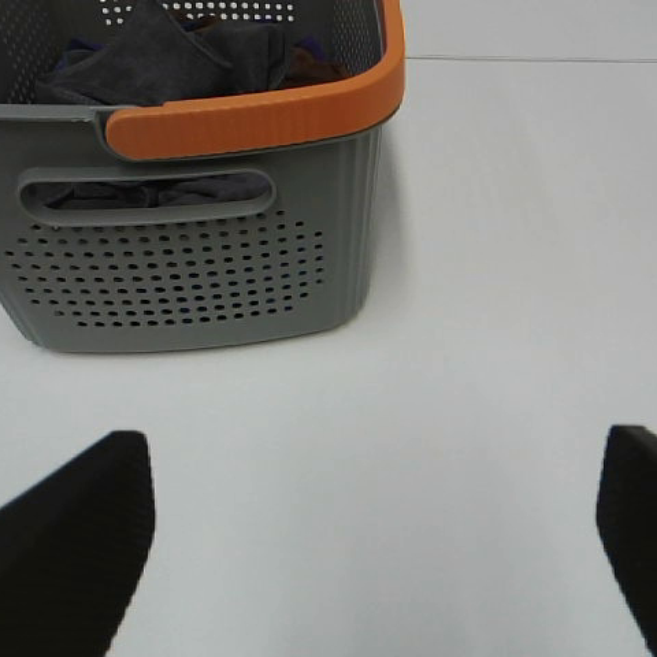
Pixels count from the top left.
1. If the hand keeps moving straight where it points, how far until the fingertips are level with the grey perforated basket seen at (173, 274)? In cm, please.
approx. 26.5 centimetres
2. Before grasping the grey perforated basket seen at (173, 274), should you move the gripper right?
no
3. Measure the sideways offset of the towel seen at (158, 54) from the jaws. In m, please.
0.146 metres left
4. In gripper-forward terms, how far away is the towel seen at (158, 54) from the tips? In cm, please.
approx. 40.5 centimetres
